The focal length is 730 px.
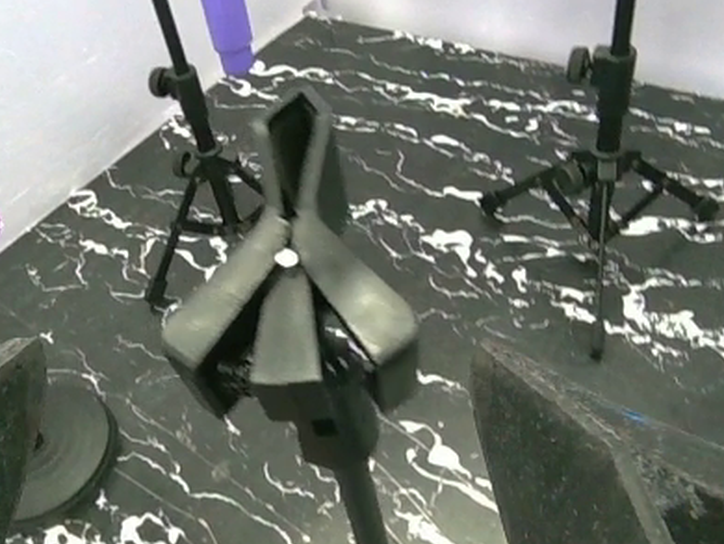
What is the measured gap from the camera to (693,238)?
559mm

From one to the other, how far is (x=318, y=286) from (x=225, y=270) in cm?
2.0

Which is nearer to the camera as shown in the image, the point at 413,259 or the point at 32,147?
the point at 413,259

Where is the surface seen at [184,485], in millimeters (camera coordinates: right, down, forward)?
(-114, 138, 459)

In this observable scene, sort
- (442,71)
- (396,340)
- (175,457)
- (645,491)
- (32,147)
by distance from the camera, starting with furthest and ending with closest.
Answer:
(442,71), (32,147), (175,457), (396,340), (645,491)

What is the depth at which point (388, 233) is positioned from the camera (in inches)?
23.59

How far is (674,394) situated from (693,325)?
5.9 cm

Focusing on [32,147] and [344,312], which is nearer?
[344,312]

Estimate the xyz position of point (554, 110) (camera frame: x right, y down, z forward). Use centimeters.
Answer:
(17.2, -14.6, 68.4)

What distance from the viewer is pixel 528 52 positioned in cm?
75.7

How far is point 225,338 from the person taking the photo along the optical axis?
0.473 feet

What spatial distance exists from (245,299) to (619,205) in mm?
500

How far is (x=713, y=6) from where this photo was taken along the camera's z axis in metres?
0.65

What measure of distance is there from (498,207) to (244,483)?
293 mm

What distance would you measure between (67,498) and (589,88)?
56.8 cm

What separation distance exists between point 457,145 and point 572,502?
581 millimetres

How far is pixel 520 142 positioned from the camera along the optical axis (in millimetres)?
660

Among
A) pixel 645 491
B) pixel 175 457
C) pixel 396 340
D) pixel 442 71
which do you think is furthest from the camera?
pixel 442 71

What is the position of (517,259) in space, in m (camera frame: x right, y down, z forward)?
(0.114, -0.010, 0.563)

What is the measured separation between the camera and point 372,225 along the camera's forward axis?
0.61 meters

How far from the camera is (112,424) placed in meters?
0.49

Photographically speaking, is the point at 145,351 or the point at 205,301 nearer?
the point at 205,301

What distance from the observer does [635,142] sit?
0.64 metres
